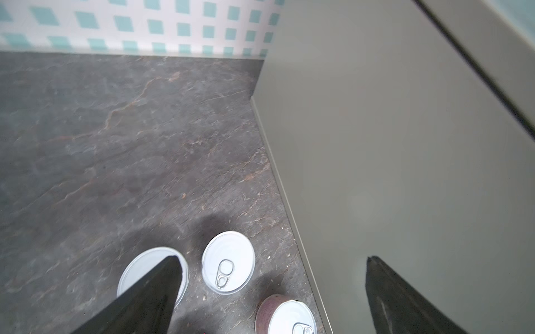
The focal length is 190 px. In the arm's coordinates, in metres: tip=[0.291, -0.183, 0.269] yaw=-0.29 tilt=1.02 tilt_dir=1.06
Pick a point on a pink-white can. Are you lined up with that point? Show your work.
Pink-white can: pixel (285, 316)
Spot straight below the gripper: (220, 272)
Error right in the image ≈ 0.095 m
Error up in the image ≈ -0.050 m
Image right, in the arm's axes = (cos(yaw), sin(yaw)) = (cos(-0.29), sin(-0.29)) = (0.958, -0.286)
Image up, in the arm's axes = (-sin(yaw), cos(yaw)) = (0.286, 0.958)
Move = error right × image right + error up × image up = 0.095 × (0.958, -0.286) + (-0.050) × (0.286, 0.958) = (0.077, -0.075) m
Goal = tip + move = (0.291, -0.183) + (0.077, -0.075) = (0.368, -0.258) m
Length of the move = √(0.077² + (-0.075)²) = 0.107 m
Lined up (within 0.02 m)? 0.107 ≥ 0.02, so no
